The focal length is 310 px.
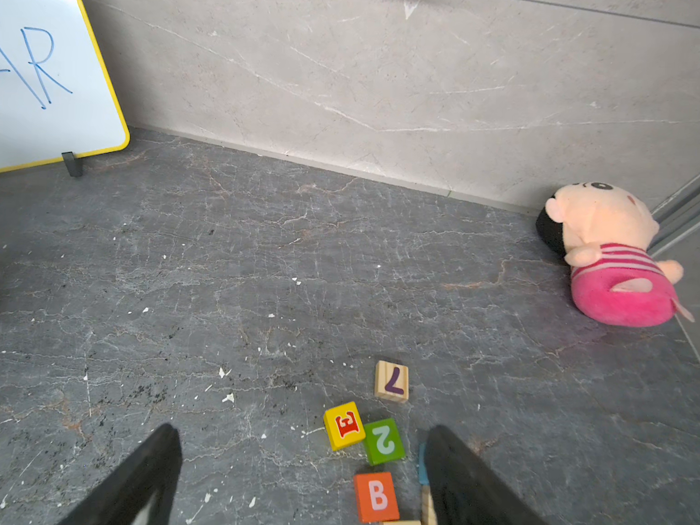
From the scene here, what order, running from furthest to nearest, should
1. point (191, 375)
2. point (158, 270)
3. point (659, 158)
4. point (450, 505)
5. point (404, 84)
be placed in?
point (659, 158) → point (404, 84) → point (158, 270) → point (191, 375) → point (450, 505)

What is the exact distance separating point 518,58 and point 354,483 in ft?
1.555

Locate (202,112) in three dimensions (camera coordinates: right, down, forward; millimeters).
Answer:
(-250, -235, 485)

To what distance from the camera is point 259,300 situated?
344 millimetres

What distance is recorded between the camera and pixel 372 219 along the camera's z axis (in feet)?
1.487

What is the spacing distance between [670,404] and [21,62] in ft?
2.720

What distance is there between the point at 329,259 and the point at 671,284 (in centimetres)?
37.8

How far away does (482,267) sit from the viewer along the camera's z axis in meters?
0.439

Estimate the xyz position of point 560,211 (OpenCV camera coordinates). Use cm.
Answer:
(26.5, -6.2, 43.6)

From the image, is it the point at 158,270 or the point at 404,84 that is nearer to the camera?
the point at 158,270

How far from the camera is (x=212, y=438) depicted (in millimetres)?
259

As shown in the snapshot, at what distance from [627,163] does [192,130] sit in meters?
0.672

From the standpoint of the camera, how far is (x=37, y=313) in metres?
0.283

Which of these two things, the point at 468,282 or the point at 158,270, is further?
the point at 468,282

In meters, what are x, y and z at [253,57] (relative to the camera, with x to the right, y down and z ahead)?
(-0.141, -0.274, 0.424)

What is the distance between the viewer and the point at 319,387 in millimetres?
304

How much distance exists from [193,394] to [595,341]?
1.479 ft

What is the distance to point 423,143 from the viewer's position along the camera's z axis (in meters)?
0.494

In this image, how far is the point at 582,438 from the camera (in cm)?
33.1

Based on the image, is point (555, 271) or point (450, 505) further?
point (555, 271)

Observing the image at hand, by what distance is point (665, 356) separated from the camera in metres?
0.408

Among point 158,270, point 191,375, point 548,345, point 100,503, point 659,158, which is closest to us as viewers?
point 100,503

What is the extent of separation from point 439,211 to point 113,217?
1.514ft
